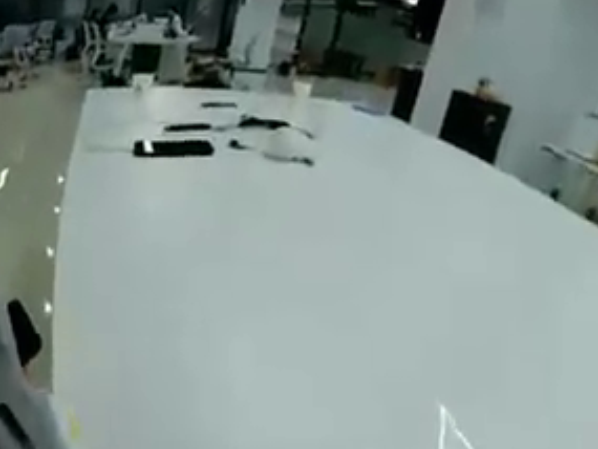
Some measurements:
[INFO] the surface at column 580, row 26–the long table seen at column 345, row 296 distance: 2498 millimetres.
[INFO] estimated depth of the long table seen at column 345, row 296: 506 millimetres.
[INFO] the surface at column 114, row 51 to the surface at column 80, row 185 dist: 4406 millimetres.
